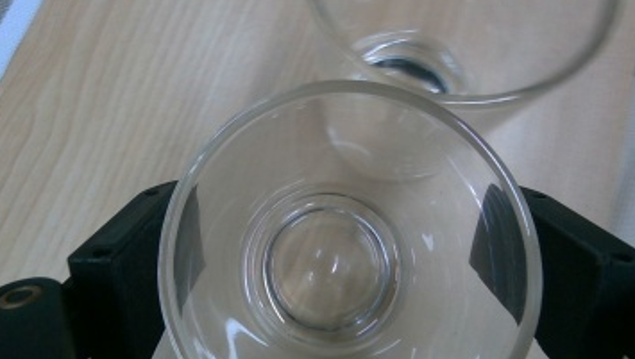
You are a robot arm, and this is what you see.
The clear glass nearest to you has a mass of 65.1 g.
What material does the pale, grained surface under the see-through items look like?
Wood
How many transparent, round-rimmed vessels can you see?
You can see two of them.
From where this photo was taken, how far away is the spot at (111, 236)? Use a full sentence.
Relative to the camera, the spot at (111, 236) sits at a depth of 6.9cm.
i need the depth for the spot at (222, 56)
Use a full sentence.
The distance from the camera to the spot at (222, 56) is 18.3cm.
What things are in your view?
Two clear glasses, a wooden surface, black gripper fingers
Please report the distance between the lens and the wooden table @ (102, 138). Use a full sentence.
From where the picture was taken, the wooden table @ (102, 138) is about 17.4cm away.
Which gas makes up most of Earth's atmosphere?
Nitrogen
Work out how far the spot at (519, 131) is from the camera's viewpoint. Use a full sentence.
The z-distance from the camera to the spot at (519, 131) is 17.3cm.
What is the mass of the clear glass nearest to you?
Its mass is 65.1 g.
